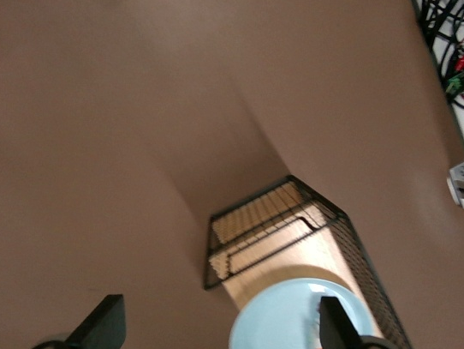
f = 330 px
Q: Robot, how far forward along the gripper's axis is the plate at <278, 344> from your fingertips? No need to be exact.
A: 10 in
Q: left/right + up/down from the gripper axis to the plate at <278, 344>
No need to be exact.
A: right 2 in / down 7 in
